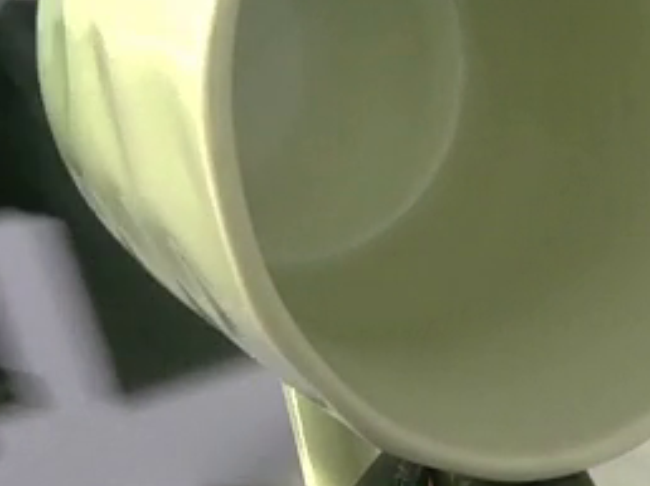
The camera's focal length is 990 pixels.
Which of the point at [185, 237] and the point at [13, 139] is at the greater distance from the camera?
The point at [13, 139].

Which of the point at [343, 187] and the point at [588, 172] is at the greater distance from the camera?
The point at [343, 187].

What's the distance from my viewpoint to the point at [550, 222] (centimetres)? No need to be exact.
~16 centimetres.

